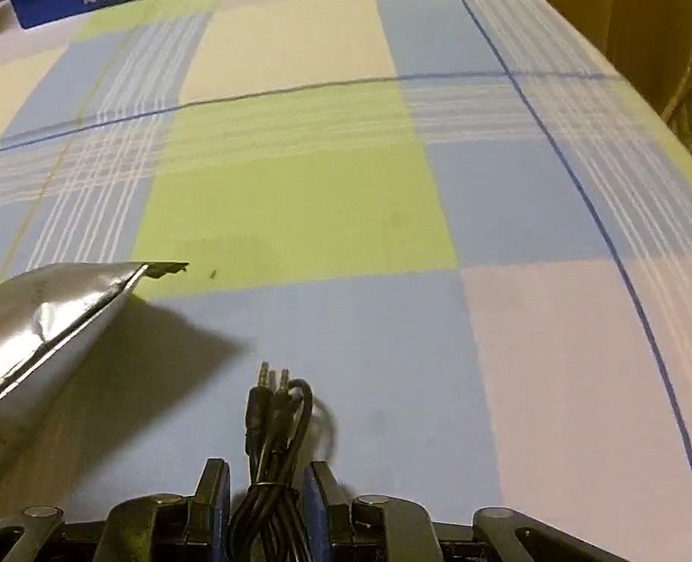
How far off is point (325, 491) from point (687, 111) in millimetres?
889

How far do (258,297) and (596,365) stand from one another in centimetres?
13.5

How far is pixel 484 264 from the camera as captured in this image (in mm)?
234

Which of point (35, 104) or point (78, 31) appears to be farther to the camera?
point (78, 31)

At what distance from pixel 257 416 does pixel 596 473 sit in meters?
0.11

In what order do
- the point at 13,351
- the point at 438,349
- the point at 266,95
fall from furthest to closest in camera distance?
1. the point at 266,95
2. the point at 438,349
3. the point at 13,351

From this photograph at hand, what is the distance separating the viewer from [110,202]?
0.931 ft

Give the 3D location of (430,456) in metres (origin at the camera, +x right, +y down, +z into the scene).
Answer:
(0.028, 0.056, 0.176)

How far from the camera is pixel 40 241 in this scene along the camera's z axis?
0.876 ft

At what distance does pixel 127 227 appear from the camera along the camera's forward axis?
0.27 metres

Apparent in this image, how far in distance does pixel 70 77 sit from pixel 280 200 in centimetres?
26.7

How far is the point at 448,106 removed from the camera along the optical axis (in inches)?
12.62

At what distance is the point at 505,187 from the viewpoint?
0.880ft

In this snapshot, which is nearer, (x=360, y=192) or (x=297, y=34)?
(x=360, y=192)

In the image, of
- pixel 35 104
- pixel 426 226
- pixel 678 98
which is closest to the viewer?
pixel 426 226

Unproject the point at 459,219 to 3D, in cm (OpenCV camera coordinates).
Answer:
(5.2, -2.8, 25.4)

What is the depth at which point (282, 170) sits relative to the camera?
28.7 centimetres

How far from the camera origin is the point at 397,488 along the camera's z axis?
0.17 meters

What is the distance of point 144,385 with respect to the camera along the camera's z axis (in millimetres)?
201

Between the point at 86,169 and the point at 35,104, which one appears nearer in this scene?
the point at 86,169

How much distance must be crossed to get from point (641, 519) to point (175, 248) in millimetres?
220

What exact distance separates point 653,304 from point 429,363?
0.10 metres

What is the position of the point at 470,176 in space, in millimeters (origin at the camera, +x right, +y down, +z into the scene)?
(62, -52, 275)
